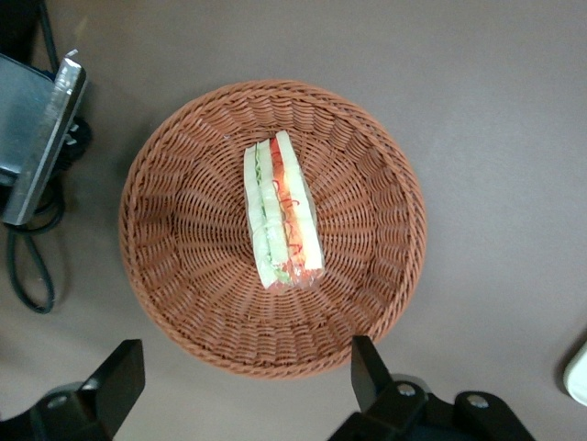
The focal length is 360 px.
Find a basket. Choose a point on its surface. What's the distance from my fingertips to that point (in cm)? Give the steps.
Where the fingertips would meet: pixel (269, 339), depth: about 16.3 cm
Basket: pixel (186, 247), depth: about 38.4 cm
Forward = object depth - fingertip depth = 38.4 - 16.3 = 22.1 cm
Right of the fingertips: about -10.6 cm
Down from the fingertips: about -2.8 cm
Distance = sqrt(forward^2 + right^2 + down^2) = sqrt(22.1^2 + (-10.6)^2 + (-2.8)^2) = 24.7 cm
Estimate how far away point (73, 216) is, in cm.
39.5
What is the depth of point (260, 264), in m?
0.270
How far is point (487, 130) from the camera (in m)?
0.361
